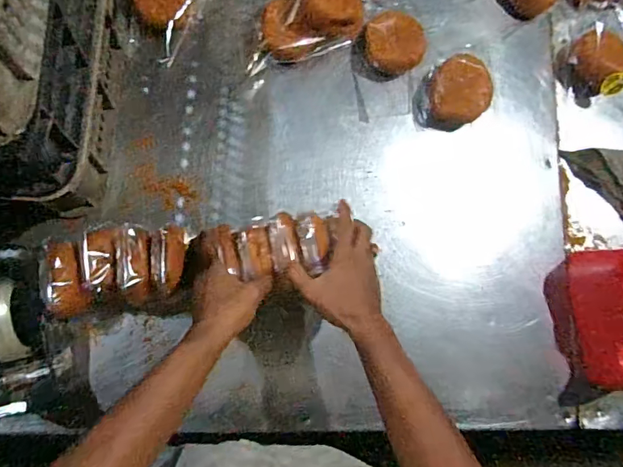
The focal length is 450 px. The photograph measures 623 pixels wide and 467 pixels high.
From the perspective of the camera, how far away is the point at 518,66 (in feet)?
2.514

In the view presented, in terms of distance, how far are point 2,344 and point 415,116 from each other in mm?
642

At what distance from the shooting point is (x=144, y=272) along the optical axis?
21.60 inches

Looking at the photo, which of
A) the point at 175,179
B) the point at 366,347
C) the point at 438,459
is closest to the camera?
the point at 438,459

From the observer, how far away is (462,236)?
0.710 meters

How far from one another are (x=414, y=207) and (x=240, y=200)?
26.3 centimetres

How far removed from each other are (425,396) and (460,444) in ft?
0.181

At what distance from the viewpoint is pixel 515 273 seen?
71.6cm

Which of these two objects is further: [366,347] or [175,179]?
[175,179]

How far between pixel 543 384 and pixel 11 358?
717mm

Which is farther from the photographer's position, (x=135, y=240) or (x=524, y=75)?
(x=524, y=75)

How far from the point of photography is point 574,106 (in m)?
0.799

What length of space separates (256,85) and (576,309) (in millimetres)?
587

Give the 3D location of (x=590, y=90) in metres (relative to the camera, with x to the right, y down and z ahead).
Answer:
(0.455, -0.235, 0.788)

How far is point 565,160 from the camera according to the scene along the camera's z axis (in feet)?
2.536

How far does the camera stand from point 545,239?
740mm

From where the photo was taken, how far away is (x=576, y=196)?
0.767 meters

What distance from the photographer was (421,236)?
0.694m

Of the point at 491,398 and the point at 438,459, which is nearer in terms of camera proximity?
the point at 438,459

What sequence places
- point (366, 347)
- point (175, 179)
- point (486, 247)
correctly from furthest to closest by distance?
point (486, 247) → point (175, 179) → point (366, 347)

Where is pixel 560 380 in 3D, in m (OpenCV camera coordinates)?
(0.365, 0.217, 0.706)

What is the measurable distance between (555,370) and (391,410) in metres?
0.349

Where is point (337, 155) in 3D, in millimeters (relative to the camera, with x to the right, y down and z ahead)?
(39, -119, 699)
